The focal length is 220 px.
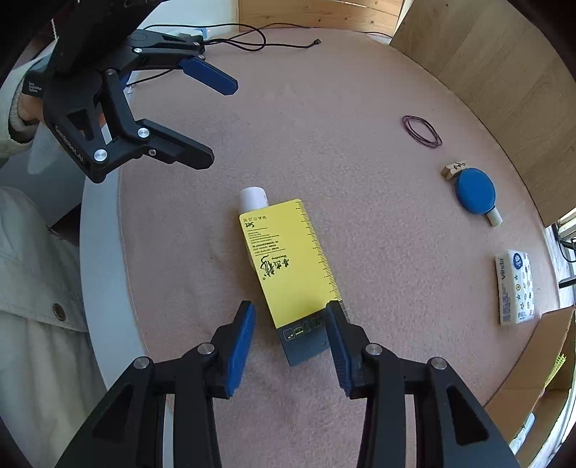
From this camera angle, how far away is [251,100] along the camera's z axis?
0.659 feet

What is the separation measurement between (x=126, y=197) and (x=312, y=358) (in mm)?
200

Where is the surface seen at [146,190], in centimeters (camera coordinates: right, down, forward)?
(-12.4, -5.1, 16.0)

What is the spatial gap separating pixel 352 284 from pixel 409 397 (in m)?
0.100

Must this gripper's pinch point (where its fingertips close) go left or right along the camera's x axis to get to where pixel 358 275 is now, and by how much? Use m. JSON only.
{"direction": "right", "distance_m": 0.046}

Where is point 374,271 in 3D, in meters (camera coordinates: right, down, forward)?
(0.060, 0.016, 0.148)

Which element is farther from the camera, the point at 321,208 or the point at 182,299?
the point at 321,208

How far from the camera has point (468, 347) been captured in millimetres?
130

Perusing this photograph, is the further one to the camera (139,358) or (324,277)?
(324,277)

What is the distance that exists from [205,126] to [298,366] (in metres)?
0.223

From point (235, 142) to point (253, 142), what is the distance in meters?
0.016

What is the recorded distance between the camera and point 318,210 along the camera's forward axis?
160mm

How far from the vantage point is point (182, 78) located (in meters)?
0.225

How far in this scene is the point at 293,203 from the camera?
5.58 inches

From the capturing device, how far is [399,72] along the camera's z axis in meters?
0.264

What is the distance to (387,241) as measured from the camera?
15.5 centimetres

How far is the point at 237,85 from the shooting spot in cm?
15.5

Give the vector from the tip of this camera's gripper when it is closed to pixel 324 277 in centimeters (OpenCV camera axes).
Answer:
(2.0, -2.0, 0.0)

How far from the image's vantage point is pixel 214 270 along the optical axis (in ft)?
0.466

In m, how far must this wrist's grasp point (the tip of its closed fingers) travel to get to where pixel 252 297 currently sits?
0.026

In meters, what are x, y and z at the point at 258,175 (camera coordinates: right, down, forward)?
(-0.024, -0.059, 0.168)

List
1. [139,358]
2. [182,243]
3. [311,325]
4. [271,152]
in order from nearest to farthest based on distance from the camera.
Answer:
1. [139,358]
2. [311,325]
3. [182,243]
4. [271,152]

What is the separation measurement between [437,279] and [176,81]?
0.396 m

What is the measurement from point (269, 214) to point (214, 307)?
0.227 feet

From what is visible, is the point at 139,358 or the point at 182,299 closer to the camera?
the point at 139,358

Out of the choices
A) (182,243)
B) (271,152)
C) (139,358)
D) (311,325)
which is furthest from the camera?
(271,152)

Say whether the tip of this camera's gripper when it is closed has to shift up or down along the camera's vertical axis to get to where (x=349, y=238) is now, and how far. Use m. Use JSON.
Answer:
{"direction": "up", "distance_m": 0.045}
